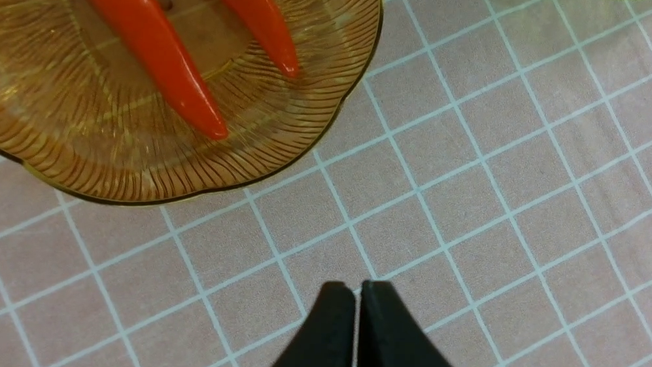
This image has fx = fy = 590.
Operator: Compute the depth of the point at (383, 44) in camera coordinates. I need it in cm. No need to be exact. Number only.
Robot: 38
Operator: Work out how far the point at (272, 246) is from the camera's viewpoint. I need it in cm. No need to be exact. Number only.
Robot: 35
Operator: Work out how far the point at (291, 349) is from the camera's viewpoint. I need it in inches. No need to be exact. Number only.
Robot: 3
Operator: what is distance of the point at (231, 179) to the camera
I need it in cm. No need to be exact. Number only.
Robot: 33
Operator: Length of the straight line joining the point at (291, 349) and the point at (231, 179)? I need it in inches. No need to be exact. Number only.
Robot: 10
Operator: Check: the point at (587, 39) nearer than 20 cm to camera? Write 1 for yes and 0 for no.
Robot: 0
